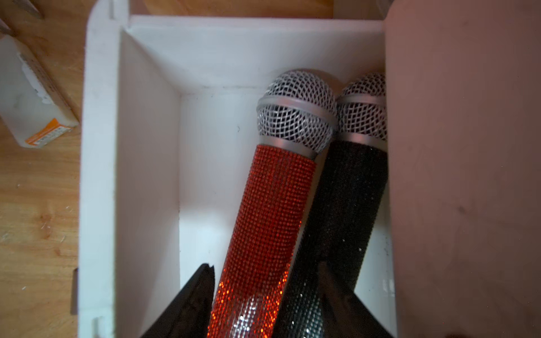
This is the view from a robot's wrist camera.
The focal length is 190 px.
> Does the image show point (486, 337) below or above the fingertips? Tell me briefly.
In the image, point (486, 337) is below the fingertips.
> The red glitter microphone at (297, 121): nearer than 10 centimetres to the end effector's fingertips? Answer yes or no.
Yes.
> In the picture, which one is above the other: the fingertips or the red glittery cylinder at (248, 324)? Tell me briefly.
The fingertips appear above the red glittery cylinder at (248, 324) in the picture.
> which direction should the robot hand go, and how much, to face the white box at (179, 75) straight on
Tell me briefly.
5.7 centimetres left and 8.1 centimetres up in the tool frame.
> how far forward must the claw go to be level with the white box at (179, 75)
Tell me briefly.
6.9 centimetres from the fingertips.
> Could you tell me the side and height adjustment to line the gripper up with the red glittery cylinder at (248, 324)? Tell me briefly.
Move 0.9 centimetres left and 1.9 centimetres down.
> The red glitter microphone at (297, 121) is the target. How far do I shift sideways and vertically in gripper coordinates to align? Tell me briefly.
It's 1.5 centimetres right and 6.3 centimetres up.
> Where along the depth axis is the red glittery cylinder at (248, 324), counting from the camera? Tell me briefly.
It's 9.3 centimetres away.
